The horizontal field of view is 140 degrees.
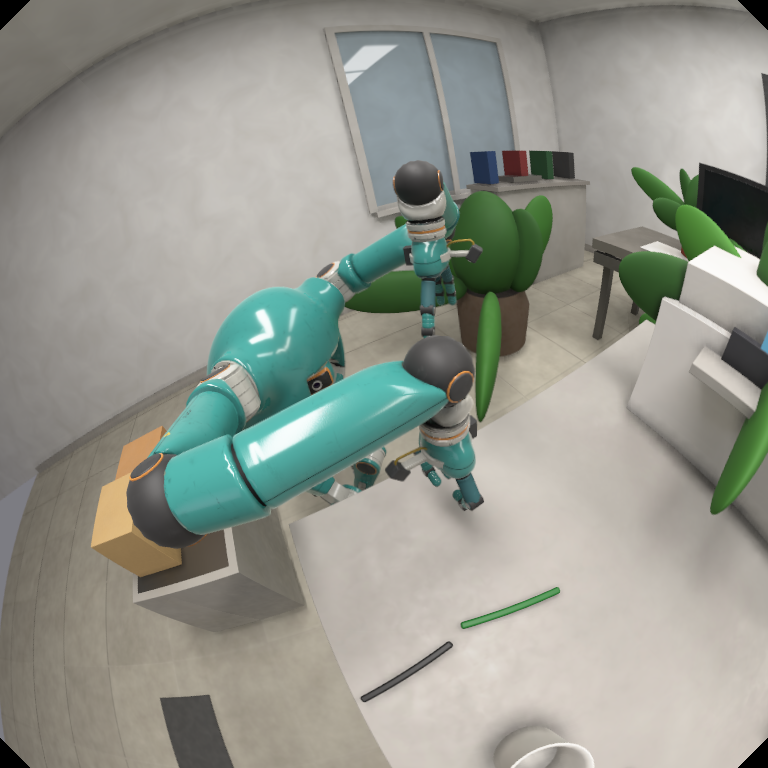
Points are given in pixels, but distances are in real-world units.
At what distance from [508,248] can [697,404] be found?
144.8cm

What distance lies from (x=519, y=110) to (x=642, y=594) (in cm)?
425.8

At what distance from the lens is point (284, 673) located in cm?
86.5

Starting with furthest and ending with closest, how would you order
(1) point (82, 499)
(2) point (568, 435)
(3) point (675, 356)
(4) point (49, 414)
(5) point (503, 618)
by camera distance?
(4) point (49, 414)
(1) point (82, 499)
(2) point (568, 435)
(3) point (675, 356)
(5) point (503, 618)

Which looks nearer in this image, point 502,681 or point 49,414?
point 502,681

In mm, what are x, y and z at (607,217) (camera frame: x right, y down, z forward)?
(2780, -2071, 2834)

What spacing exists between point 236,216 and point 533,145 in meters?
3.448

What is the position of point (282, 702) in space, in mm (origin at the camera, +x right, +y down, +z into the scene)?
(-412, 1293, 757)

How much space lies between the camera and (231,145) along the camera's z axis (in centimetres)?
179.7

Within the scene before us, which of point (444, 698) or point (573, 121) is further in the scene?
point (573, 121)

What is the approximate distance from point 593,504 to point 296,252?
9.110 ft

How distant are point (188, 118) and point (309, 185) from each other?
1249 mm

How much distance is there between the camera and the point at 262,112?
173.0cm

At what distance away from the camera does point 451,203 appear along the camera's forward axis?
1.574 feet

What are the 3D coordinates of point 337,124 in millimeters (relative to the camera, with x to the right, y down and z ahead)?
(-397, -2214, 2026)

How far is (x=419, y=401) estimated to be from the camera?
0.265 m

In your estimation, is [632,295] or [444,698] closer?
[444,698]

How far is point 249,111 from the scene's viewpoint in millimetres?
1681

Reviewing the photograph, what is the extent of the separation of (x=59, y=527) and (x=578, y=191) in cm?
606.1

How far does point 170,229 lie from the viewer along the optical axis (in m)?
1.953

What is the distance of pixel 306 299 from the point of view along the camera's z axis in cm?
69.5

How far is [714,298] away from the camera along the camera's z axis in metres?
0.298

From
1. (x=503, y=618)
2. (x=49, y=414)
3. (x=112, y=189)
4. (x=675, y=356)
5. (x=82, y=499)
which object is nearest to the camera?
(x=503, y=618)
